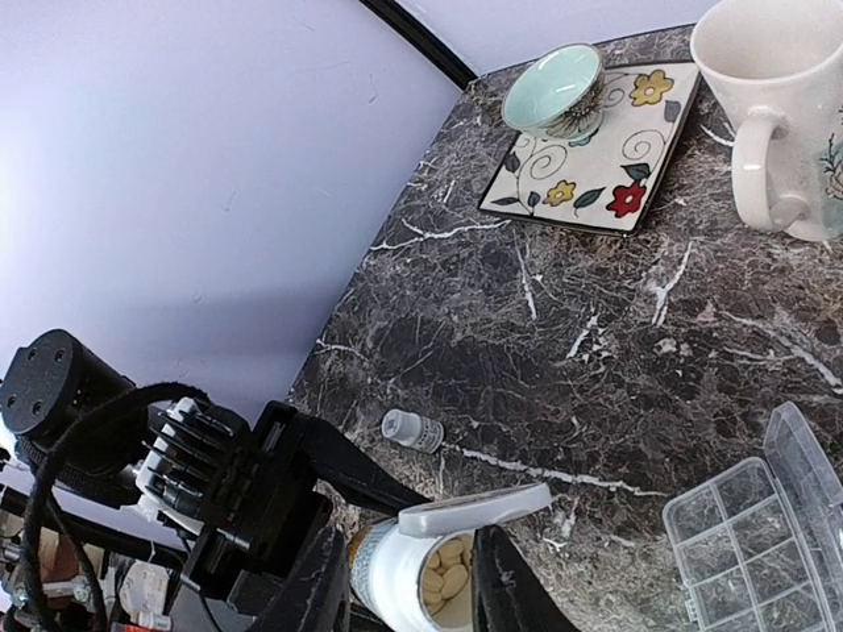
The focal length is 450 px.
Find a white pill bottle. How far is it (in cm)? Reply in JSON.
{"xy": [390, 553], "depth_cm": 13.2}
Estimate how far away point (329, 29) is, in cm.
62.3
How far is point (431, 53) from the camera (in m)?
0.697
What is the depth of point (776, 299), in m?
0.217
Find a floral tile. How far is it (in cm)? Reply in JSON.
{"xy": [596, 183], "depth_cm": 37.1}
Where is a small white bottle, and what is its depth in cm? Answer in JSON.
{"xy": [414, 431], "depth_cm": 36.5}
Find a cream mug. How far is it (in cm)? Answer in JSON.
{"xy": [754, 52], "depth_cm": 17.4}
